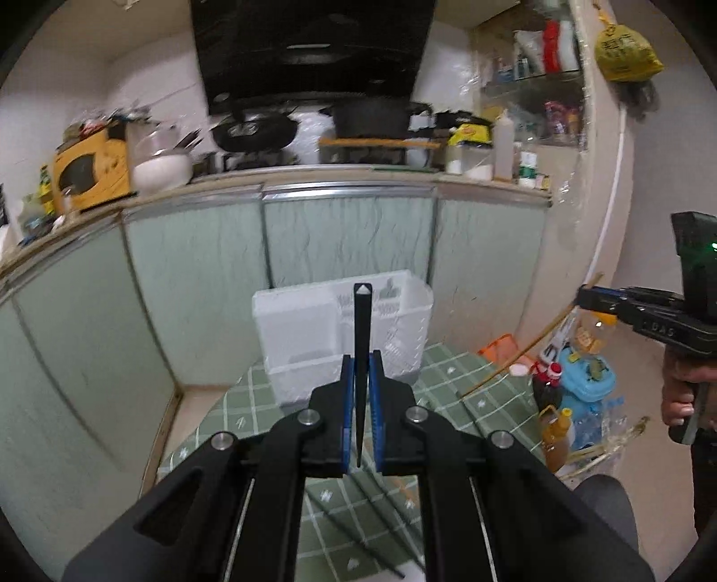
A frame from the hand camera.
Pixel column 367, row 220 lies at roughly 27.1 in from the camera.
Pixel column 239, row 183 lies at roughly 23.3 in from the camera.
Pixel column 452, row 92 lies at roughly 39.2 in from the camera.
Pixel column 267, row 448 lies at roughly 2.6 in from the camera.
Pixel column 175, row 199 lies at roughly 22.5 in from the camera.
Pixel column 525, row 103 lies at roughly 29.7 in from the camera.
